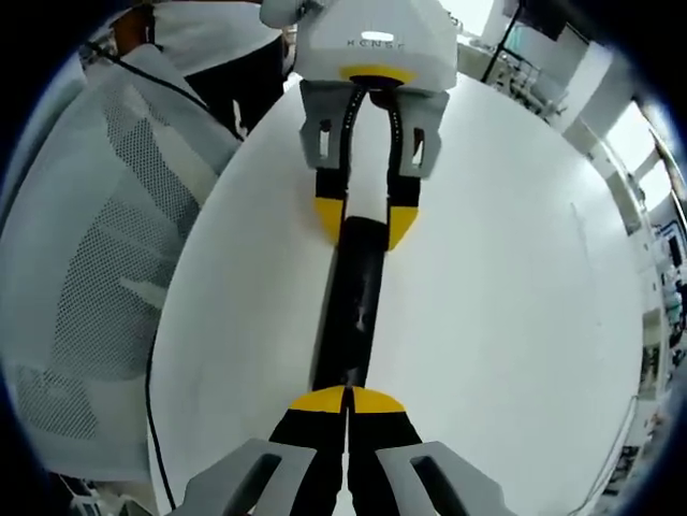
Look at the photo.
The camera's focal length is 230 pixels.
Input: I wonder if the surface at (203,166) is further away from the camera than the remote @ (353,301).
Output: Yes.
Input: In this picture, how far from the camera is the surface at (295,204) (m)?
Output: 0.211 metres.
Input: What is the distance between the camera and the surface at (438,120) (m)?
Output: 0.113 metres.
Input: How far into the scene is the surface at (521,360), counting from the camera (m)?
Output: 0.176 metres.
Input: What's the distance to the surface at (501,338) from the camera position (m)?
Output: 0.183 metres.
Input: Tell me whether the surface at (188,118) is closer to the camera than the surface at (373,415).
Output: No.
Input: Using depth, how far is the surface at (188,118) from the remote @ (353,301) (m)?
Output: 0.266 metres.
